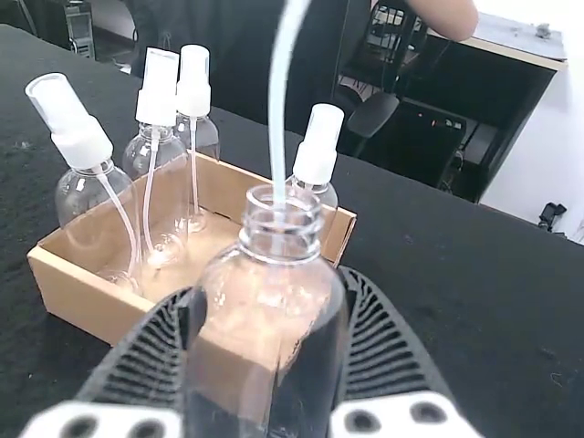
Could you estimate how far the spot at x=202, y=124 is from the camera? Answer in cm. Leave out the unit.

29.0

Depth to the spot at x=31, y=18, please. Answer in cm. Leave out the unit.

166.9

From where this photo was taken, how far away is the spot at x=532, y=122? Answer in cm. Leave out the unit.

146.5

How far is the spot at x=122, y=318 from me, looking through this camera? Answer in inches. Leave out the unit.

8.8

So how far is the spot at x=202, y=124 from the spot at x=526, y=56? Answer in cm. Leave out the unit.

143.9

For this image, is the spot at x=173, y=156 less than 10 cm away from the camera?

no

